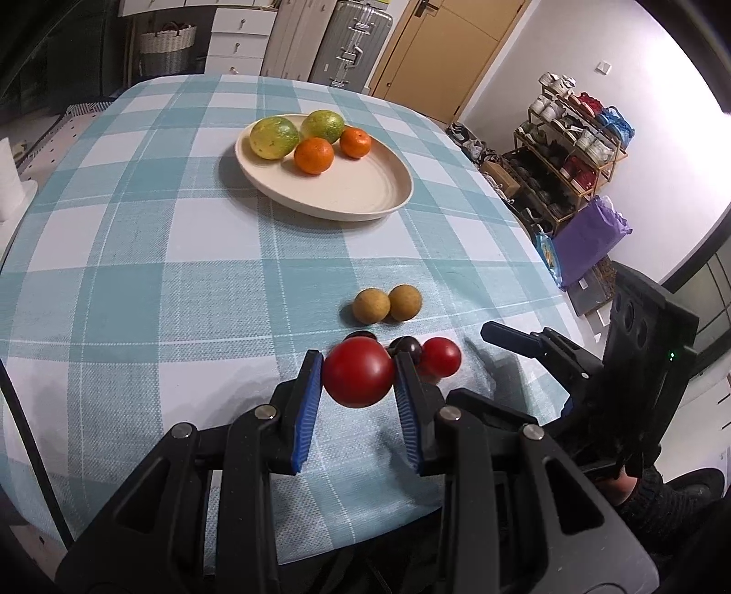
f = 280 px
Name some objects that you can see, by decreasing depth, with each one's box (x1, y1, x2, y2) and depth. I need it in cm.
1. shoe: [529, 95, 551, 115], 122.3 cm
2. shoe: [560, 156, 581, 180], 117.0 cm
3. shoe: [540, 102, 565, 122], 113.9 cm
4. shoe: [571, 159, 597, 194], 111.2 cm
5. white drawer cabinet: [205, 55, 263, 75], 106.8 cm
6. beige round plate: [235, 122, 413, 221], 31.1 cm
7. dark purple grape: [387, 336, 422, 366], 18.2 cm

